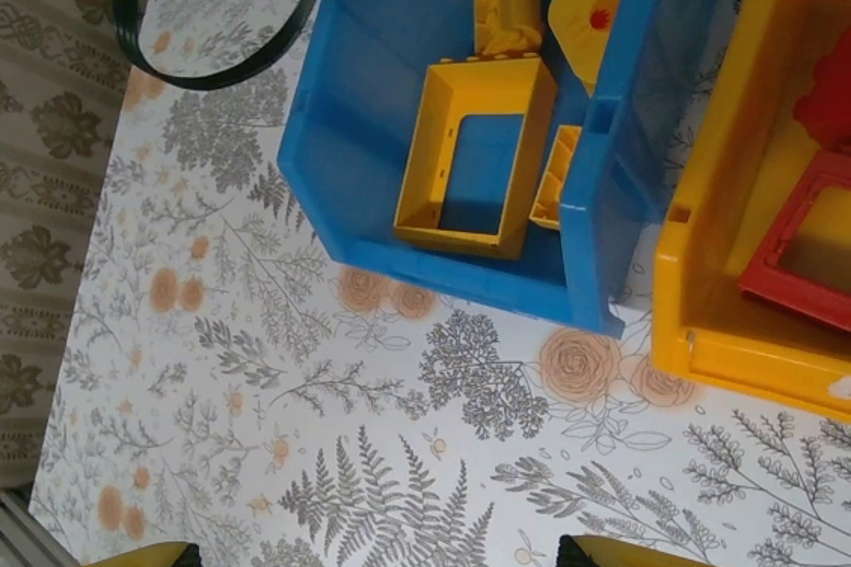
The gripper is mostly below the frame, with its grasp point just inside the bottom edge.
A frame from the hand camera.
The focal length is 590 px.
Prompt: How far is the red block at x=765, y=281 in front of your fingers, counting only the direction they point? Tell me briefly.
Response: Roughly 14.3 cm.

Prompt: Could you work out how far sideways the hand has to go to line up with the red block at x=765, y=281? Tell me briefly.
Response: For the red block at x=765, y=281: 15.2 cm to the right.

